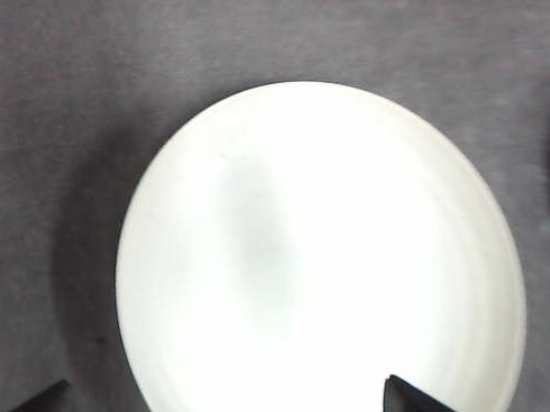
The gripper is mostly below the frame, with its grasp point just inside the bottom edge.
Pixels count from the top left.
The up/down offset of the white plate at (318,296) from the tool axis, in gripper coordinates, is 1.3 in down.
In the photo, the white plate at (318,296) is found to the right of the gripper.
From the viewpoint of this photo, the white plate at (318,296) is 10.3 in away.
